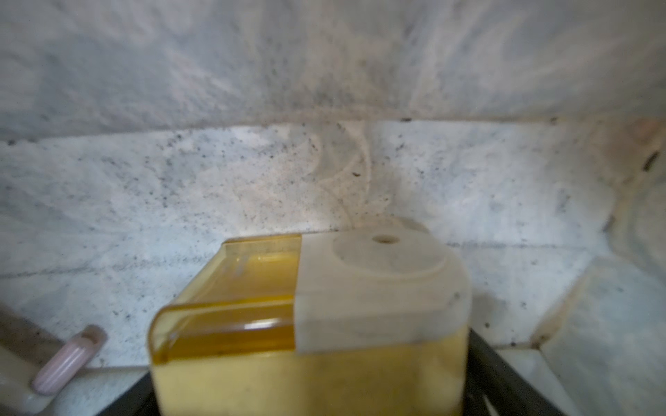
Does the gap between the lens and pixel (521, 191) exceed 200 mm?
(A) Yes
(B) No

B

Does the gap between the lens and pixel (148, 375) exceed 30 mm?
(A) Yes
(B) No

A

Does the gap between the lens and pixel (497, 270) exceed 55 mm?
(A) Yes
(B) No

A

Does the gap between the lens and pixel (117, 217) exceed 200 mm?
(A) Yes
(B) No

B

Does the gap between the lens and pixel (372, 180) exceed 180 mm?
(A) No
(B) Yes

A

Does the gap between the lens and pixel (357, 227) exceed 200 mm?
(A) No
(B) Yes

A

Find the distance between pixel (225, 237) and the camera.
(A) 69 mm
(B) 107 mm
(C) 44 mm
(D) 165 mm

B

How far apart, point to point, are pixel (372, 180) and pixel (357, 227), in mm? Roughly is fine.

22 mm

